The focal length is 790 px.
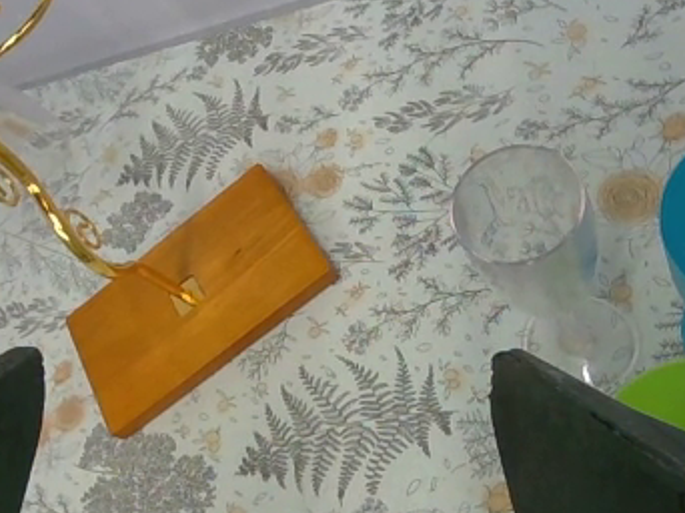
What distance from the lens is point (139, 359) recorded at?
0.601 m

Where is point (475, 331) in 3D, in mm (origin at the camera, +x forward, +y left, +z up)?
(530, -87, -50)

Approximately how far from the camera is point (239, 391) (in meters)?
0.580

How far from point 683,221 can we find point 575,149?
0.195 meters

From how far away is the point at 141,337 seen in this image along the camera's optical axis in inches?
23.94

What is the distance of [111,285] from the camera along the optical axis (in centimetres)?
63.9

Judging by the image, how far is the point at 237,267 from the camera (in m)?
0.598

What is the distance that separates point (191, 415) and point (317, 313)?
0.124 m

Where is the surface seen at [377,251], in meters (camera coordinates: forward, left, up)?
(0.580, -0.024, 0.003)

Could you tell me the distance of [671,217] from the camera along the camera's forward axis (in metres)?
0.356

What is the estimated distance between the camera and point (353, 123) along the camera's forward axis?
2.077ft

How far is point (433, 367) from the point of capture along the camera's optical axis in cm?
53.2

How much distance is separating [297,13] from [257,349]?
0.309 meters

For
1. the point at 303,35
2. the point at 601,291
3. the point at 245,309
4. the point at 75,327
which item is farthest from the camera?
the point at 303,35

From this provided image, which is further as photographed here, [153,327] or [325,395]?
[153,327]

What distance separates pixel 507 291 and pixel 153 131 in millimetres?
457

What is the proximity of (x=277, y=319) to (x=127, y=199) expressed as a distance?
211 millimetres

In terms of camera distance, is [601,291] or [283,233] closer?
[601,291]

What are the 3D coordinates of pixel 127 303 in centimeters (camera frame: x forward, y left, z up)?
(62.5, 17.5, -3.8)

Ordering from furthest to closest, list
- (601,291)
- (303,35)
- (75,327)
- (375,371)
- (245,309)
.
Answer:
(303,35) > (75,327) > (245,309) > (375,371) > (601,291)

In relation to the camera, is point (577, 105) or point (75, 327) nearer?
point (577, 105)

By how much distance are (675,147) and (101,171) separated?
484 millimetres

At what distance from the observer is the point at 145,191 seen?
2.268 ft
